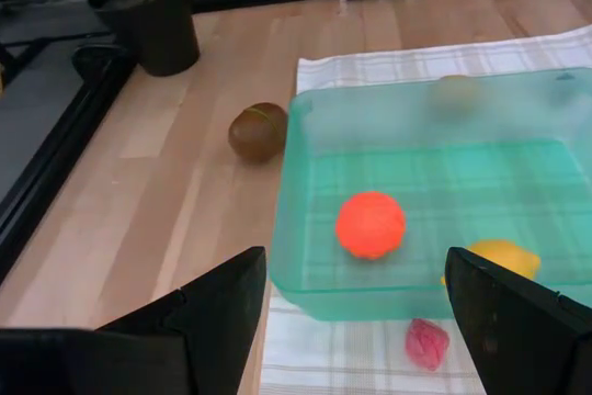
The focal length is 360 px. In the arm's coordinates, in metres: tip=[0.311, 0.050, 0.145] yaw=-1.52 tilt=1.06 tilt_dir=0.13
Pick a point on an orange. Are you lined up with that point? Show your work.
Orange: pixel (370, 229)
Spot straight below the gripper: (372, 384)
Gap right in the image ≈ 0.006 m
Gap up in the image ≈ 0.094 m
Image right, in the arm's axes = (cos(yaw), sin(yaw)) = (cos(-1.52), sin(-1.52)) = (0.051, -0.999)
Image up, in the arm's axes = (-sin(yaw), cos(yaw)) = (0.999, 0.051)
Move = gap right × image right + gap up × image up = 0.006 × (0.051, -0.999) + 0.094 × (0.999, 0.051) = (0.094, -0.001) m
Target = tip + move = (0.311, 0.050) + (0.094, -0.001) = (0.405, 0.049) m
Length of the move = √(0.094² + (-0.001)²) = 0.094 m
Lined up (within 0.02 m)? 0.094 ≥ 0.02, so no
